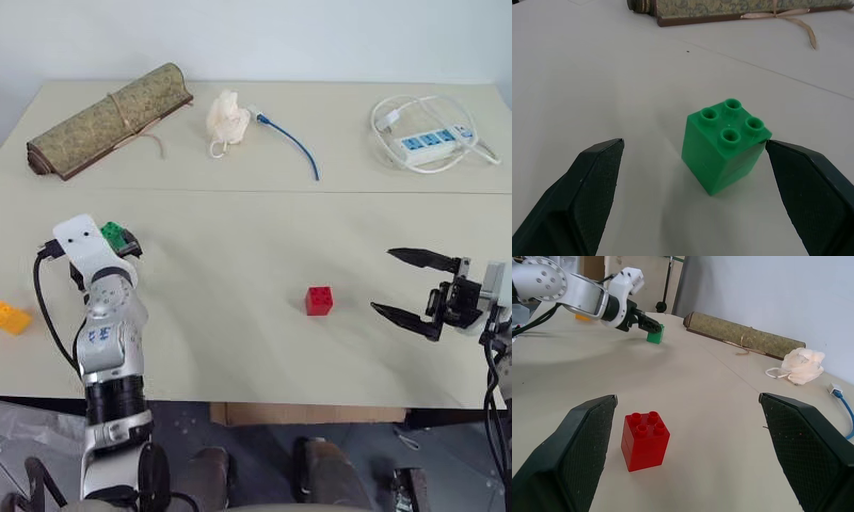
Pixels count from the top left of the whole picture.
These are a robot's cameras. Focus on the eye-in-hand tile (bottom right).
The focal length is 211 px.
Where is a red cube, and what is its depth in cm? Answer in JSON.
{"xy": [644, 440], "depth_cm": 16.6}
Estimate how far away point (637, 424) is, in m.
0.18
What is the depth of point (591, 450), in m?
0.07
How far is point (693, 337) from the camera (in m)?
0.63
